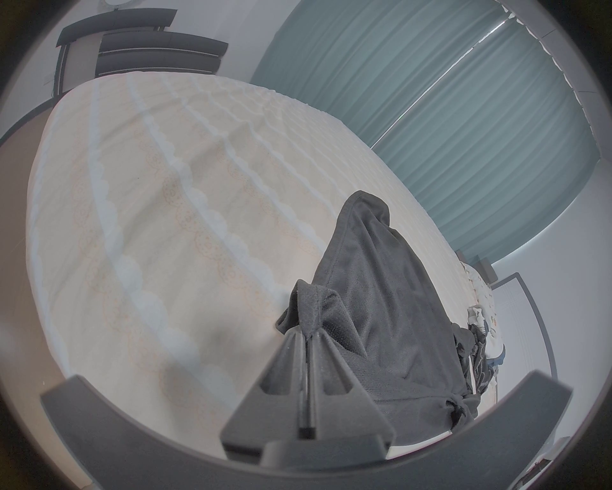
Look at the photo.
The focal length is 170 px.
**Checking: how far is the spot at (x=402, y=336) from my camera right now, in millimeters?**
The depth is 168mm.

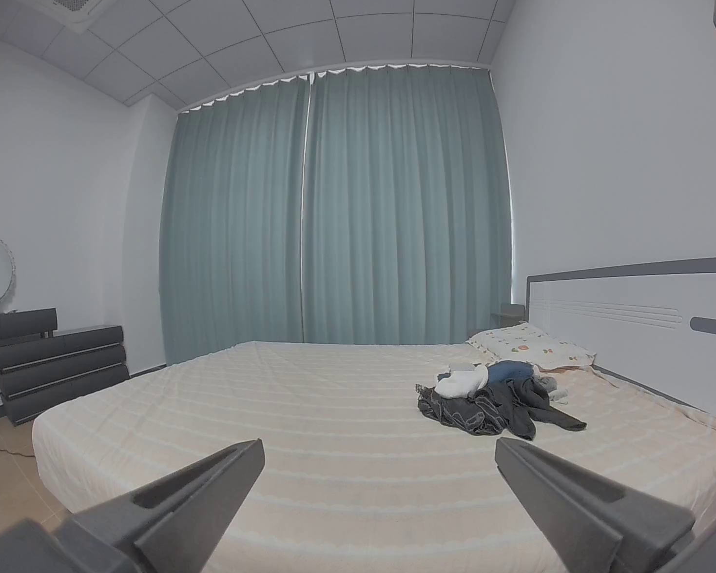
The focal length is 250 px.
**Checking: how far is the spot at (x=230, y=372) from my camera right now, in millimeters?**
The depth is 1023mm.

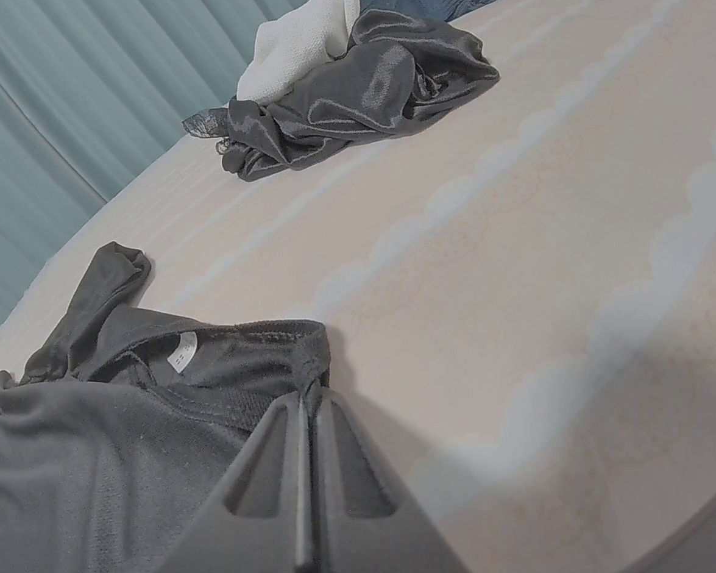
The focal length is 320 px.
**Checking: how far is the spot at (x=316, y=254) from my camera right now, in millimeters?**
The depth is 141mm.

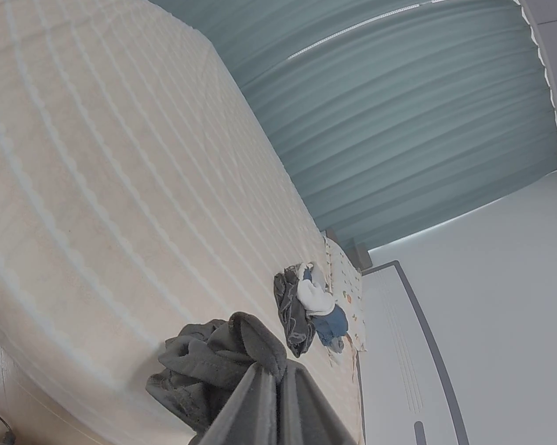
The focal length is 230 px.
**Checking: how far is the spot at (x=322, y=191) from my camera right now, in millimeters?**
The depth is 1851mm.

